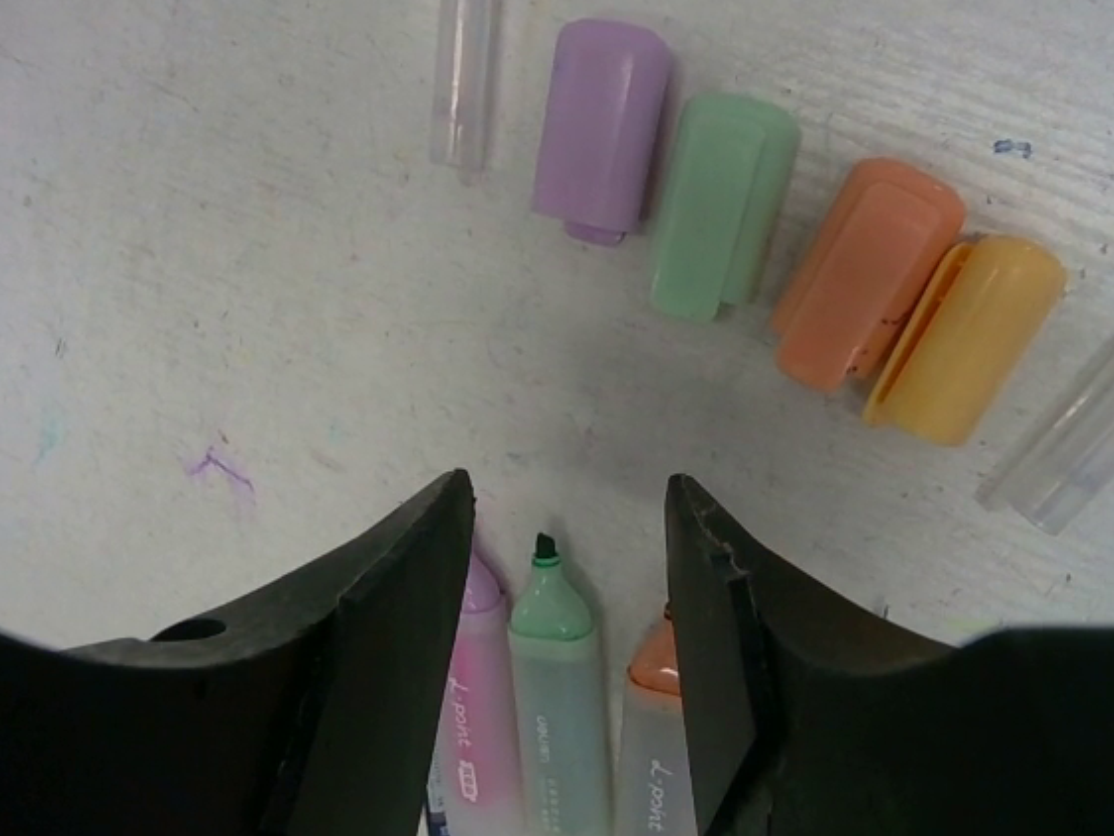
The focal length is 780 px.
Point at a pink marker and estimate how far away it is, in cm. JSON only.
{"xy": [476, 741], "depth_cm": 20.9}
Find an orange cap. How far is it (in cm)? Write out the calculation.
Pixel: (896, 218)
Endpoints: (802, 381), (921, 173)
Apparent size = √((921 - 802)² + (381 - 173)²) = 240 px
Actual size ≈ 4.5 cm
Distance = focal length · actual size / apparent size = 780 · 4.5 / 240 = 14.6 cm
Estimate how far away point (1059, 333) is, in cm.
15.4
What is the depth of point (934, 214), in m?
0.142
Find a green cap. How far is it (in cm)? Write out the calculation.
Pixel: (738, 143)
Endpoints: (689, 317), (749, 97)
Apparent size = √((749 - 689)² + (317 - 97)²) = 228 px
Actual size ≈ 4.4 cm
Distance = focal length · actual size / apparent size = 780 · 4.4 / 228 = 15.1 cm
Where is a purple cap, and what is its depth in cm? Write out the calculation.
Pixel: (609, 78)
Endpoints: (545, 120), (656, 142)
Apparent size = √((656 - 545)² + (142 - 120)²) = 113 px
Actual size ≈ 2.3 cm
Distance = focal length · actual size / apparent size = 780 · 2.3 / 113 = 15.9 cm
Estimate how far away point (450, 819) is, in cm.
22.3
